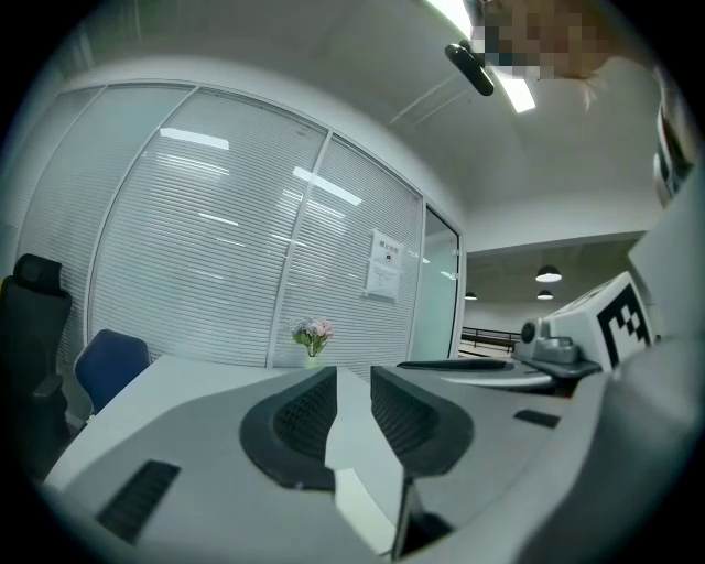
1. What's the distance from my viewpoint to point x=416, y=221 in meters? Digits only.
1.48
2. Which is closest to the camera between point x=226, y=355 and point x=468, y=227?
point x=226, y=355
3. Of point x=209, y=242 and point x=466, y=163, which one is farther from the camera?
point x=466, y=163
